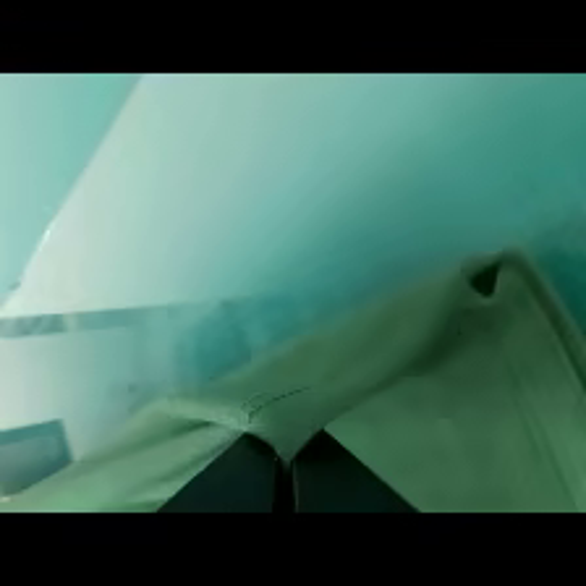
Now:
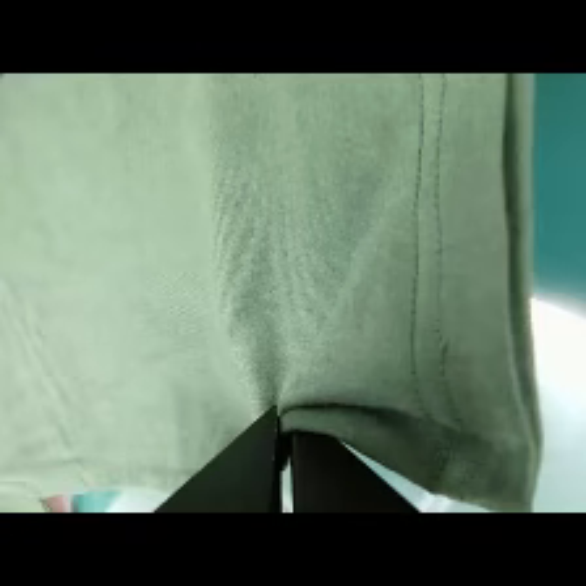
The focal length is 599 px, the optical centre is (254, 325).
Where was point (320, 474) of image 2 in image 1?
on the gripper
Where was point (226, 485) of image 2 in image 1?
on the gripper
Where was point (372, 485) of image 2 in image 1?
on the gripper
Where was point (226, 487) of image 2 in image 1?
on the gripper
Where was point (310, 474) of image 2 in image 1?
on the gripper
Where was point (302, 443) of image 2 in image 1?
on the gripper
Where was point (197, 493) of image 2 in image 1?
on the gripper
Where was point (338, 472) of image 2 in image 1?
on the gripper
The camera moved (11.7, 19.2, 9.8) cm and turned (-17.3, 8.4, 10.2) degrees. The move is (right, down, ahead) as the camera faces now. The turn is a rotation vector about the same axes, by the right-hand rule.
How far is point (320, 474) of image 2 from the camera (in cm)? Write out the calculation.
In image 1: it moves with the camera, so can't triangulate
Estimated depth ≈ 12.2 cm
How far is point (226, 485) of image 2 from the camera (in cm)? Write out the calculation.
In image 1: it moves with the camera, so can't triangulate
Estimated depth ≈ 11.7 cm
